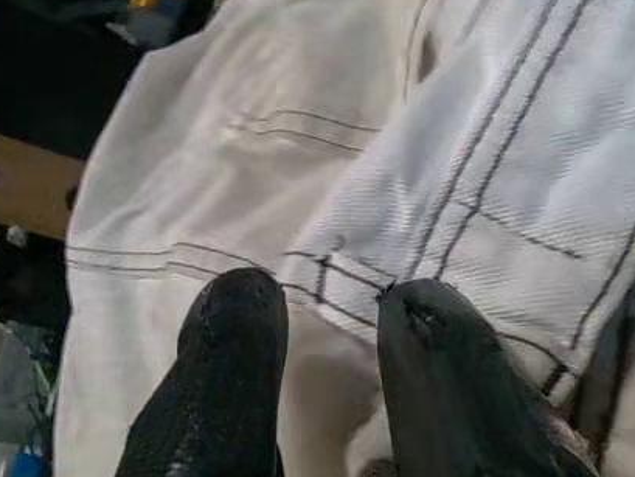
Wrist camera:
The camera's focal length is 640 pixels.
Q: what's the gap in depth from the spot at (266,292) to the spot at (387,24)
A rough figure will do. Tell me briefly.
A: Estimated 4 inches.
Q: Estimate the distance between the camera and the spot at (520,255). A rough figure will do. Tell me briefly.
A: Somewhere near 4 inches.
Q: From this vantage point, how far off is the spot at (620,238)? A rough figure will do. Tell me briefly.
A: It's roughly 4 inches from the lens.
